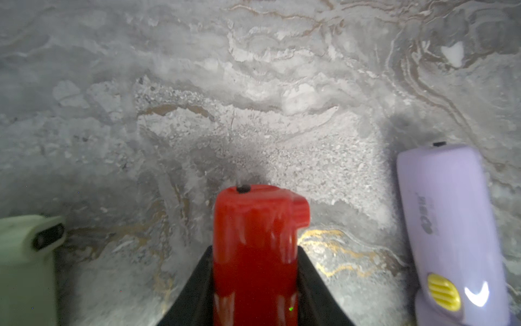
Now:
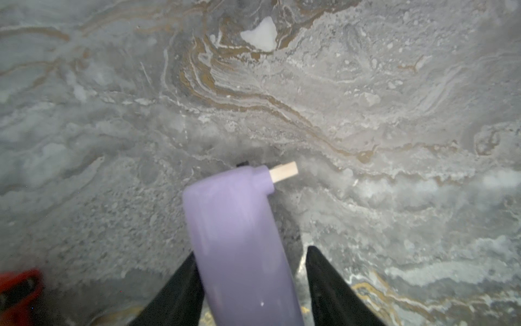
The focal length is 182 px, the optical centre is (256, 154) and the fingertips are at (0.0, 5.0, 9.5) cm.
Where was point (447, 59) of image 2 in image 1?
out of view
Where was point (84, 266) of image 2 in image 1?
[308, 187]
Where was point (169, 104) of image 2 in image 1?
[387, 83]
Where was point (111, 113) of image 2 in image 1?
[349, 75]
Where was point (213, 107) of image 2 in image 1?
[414, 95]
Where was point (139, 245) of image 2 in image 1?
[348, 183]
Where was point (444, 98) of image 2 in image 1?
out of view
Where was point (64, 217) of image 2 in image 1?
[303, 144]
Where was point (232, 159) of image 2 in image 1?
[418, 139]
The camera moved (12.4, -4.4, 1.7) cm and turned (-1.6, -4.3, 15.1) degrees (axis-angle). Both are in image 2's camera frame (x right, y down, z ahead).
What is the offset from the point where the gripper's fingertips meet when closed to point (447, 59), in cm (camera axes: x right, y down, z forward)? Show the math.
Match in image 1: out of view, so can't triangulate
Depth by eye ≈ 10.9 cm
Right of the camera ≈ 11.5 cm
Down from the camera ≈ -5.3 cm
From the fingertips = (right, down, depth) − fingertips = (11.5, -5.3, 10.9) − (0.0, 5.0, 9.5) = (11.5, -10.3, 1.4) cm
Between the fingers? no
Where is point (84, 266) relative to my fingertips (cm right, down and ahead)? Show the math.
Match in image 1: (308, 187)
Lens distortion: small
Without the rotation = (308, 187) rotated by (1.6, 4.3, -15.1) degrees = (329, 166)
Shift in x = 329 − 84 = 245 px
Pixels from centre = 329 − 256 = 73 px
Depth = (focal length × move right − pixels from centre × move ahead) / shift = (182 × 12.4 − 73 × 1.7) / 245 = (2256.8 − 124.1) / 245 = 2132.7 / 245 = 8.7 cm
Right of the camera ≈ -8.3 cm
Down from the camera ≈ 5.1 cm
From the fingertips = (right, down, depth) − fingertips = (-8.3, 5.1, 8.7) − (0.0, 5.0, 9.5) = (-8.3, 0.1, -0.8) cm
Between the fingers? no
